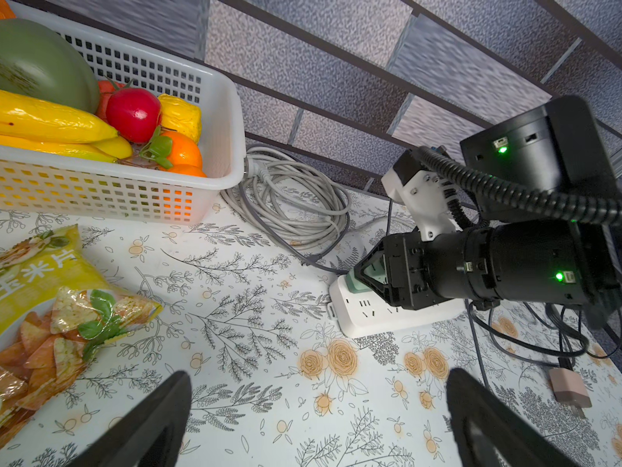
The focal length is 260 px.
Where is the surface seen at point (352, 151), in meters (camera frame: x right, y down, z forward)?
(0.088, -0.162, 0.550)

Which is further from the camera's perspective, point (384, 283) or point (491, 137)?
point (384, 283)

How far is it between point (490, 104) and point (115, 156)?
0.634m

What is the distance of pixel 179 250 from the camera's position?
1.056ft

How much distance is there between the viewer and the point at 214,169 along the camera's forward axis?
13.41 inches

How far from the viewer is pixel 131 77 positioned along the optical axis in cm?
39.0

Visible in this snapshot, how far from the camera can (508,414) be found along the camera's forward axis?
64 mm

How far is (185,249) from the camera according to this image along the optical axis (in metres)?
0.326

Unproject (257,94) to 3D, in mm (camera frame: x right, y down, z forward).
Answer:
(-92, -224, 452)

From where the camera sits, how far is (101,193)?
0.863 ft

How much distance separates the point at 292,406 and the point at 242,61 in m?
0.454

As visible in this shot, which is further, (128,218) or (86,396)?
(128,218)

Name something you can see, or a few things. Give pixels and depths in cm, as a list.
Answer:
- snack bag [11, 308]: 19.3 cm
- pink plug [569, 390]: 39.5 cm

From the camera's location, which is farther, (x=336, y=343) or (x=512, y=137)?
(x=336, y=343)

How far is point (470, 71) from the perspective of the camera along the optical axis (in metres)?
0.464

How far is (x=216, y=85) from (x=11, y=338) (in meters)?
0.369

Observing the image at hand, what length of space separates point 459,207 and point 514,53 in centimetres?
41.0

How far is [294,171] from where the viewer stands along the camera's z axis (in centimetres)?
49.6
